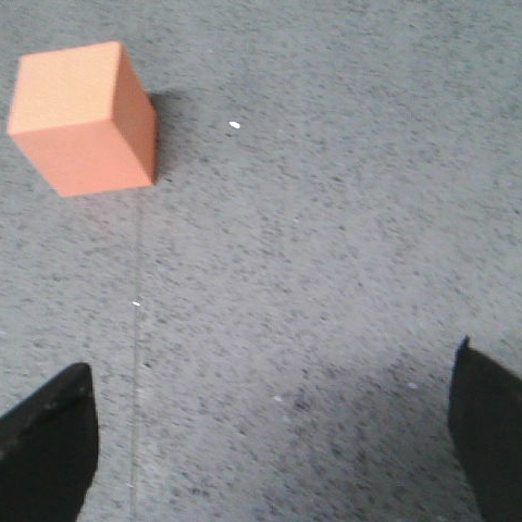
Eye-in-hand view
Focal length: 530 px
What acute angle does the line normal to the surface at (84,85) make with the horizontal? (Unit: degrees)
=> 90
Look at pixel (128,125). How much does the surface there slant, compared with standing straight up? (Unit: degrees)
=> 5
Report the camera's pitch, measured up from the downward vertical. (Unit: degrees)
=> 28
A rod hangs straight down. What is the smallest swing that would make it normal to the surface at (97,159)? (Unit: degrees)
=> 89
